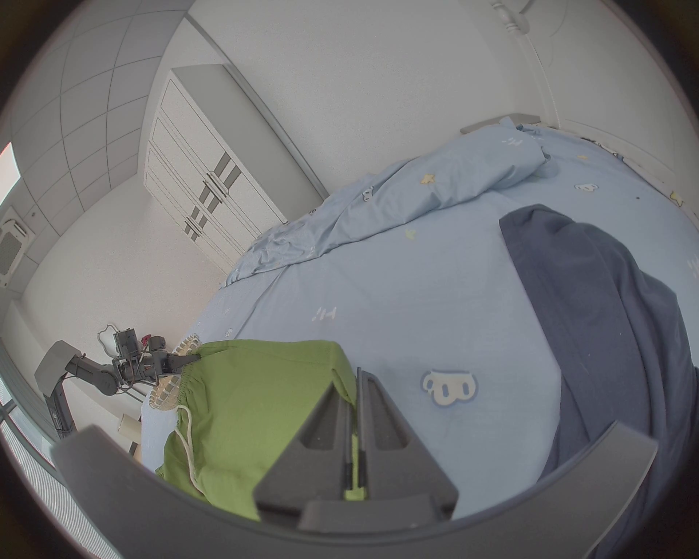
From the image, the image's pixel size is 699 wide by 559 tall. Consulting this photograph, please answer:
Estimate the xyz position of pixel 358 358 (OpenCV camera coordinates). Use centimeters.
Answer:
(1.3, 9.8, 22.7)

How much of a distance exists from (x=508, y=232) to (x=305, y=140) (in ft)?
5.11

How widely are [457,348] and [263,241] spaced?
92.6 centimetres

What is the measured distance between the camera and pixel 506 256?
201mm

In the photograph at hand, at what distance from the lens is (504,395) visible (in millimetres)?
113

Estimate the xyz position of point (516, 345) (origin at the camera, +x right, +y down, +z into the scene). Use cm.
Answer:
(15.6, 6.1, 13.3)

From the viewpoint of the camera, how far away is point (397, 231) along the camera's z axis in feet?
1.31

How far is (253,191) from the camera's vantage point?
44.36 inches

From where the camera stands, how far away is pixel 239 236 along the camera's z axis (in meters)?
1.53

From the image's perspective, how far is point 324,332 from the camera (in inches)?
11.61

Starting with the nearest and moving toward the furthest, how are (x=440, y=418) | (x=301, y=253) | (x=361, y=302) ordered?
(x=440, y=418) < (x=361, y=302) < (x=301, y=253)

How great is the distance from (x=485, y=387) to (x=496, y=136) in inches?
20.96

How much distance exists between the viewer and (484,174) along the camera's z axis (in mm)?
293

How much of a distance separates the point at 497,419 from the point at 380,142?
4.816 ft

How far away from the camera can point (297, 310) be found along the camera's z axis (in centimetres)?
38.7

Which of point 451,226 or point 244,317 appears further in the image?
point 244,317

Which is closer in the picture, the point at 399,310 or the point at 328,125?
the point at 399,310

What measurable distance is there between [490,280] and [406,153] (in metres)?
1.28

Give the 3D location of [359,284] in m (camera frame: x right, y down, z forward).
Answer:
(0.019, 0.008, 0.336)

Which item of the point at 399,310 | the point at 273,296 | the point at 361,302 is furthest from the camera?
the point at 273,296

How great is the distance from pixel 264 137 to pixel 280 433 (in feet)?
5.51

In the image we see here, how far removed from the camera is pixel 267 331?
39.5 centimetres
